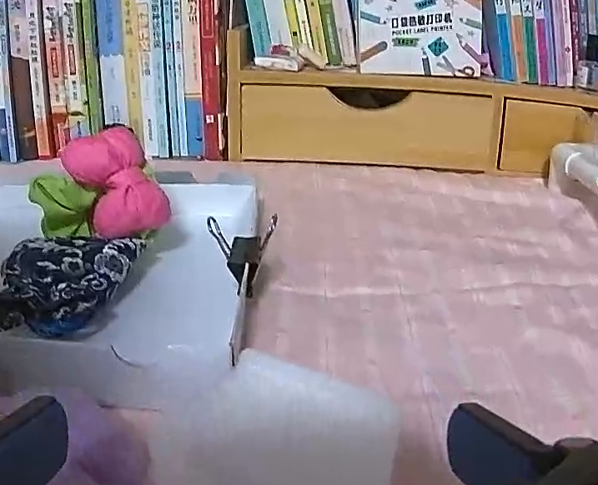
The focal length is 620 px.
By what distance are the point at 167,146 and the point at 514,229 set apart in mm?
355

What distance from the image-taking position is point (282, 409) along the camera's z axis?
0.607 ft

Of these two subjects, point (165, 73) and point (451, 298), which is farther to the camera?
point (165, 73)

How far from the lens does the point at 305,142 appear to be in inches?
22.03

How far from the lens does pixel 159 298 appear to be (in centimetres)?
32.4

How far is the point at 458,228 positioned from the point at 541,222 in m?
0.07

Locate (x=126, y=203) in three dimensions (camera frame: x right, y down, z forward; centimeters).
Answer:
(-9.5, -2.2, 33.4)

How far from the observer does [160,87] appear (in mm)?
597

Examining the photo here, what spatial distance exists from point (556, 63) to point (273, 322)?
0.41 m

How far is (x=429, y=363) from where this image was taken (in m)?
0.28

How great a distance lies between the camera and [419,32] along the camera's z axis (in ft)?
1.76

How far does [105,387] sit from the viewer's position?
0.24 m

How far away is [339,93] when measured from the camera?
554mm

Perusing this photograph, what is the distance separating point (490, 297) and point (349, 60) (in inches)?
13.41

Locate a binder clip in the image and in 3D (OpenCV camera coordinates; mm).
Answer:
(242, 254), at (-29, 6, 314)

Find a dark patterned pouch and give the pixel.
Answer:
[67, 278]

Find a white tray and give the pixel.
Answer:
[186, 346]

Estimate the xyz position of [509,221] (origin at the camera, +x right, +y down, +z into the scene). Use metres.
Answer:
(0.158, -0.016, 0.449)

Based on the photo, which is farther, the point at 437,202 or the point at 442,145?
the point at 442,145

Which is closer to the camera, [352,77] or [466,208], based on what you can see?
[466,208]
